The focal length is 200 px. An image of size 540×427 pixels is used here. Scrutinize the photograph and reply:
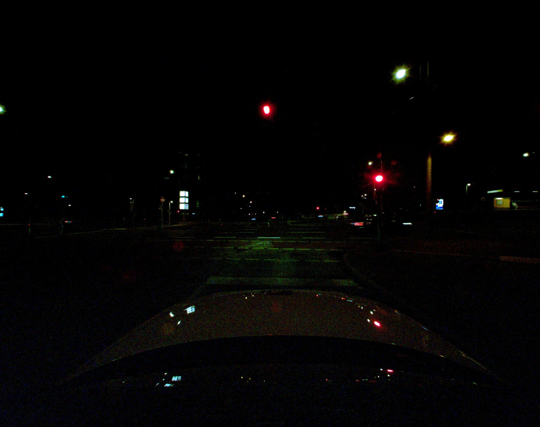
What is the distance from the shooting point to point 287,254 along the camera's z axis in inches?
309

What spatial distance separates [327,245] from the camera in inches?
398

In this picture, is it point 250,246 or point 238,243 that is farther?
point 238,243

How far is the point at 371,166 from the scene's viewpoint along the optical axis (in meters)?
49.2

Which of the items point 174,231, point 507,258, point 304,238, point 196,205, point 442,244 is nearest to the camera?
point 507,258

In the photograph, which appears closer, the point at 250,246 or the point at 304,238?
the point at 250,246

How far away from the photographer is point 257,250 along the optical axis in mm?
8724

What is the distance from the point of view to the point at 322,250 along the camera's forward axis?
872cm

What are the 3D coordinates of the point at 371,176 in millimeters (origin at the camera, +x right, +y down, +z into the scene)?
(23967, -8726, 49417)

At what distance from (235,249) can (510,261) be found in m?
8.86

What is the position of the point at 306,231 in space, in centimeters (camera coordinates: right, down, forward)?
(276, 162, 1707)

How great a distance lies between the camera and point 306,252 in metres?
8.30

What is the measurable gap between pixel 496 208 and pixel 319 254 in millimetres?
41296

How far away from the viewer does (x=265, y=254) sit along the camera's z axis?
7803 mm

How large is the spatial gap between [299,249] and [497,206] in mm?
41093

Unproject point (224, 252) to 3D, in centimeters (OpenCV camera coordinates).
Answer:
(-200, 160, 823)

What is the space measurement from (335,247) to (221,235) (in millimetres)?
8695

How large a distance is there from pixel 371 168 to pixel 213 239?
4808 centimetres

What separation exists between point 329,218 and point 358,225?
18.3 meters

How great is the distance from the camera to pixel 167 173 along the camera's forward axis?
198ft

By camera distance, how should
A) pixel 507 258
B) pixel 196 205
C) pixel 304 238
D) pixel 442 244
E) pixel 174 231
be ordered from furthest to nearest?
pixel 196 205 → pixel 174 231 → pixel 304 238 → pixel 442 244 → pixel 507 258

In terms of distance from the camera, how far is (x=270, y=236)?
13877mm

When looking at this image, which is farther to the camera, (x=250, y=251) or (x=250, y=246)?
(x=250, y=246)
